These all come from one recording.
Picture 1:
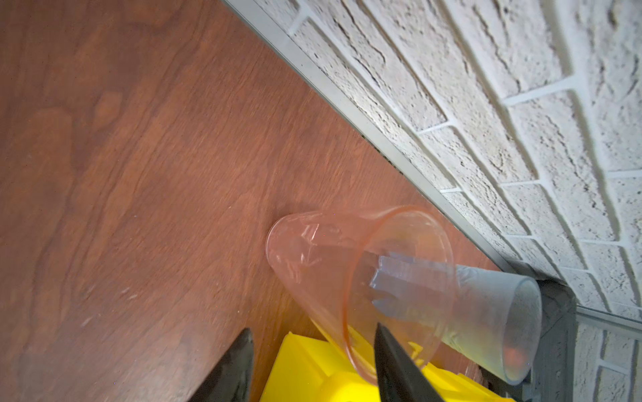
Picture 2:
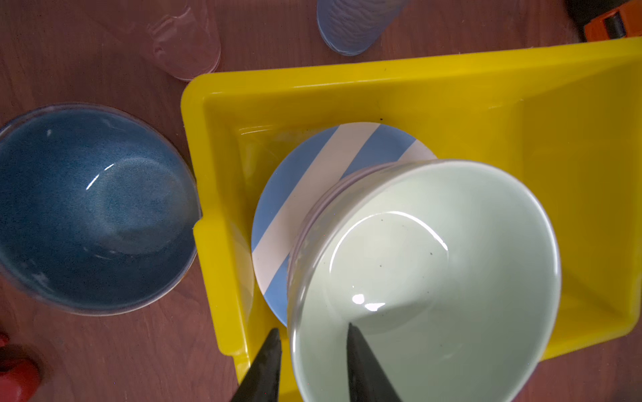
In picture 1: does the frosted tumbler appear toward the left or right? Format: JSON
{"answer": "right"}
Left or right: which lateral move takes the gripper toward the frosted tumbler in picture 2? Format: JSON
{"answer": "left"}
